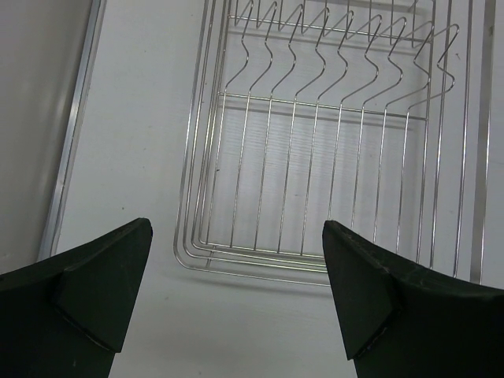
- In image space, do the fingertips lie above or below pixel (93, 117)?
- Below
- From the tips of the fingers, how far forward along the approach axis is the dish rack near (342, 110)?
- Approximately 10.8 in
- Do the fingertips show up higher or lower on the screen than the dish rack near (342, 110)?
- Lower
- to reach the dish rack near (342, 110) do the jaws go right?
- Yes
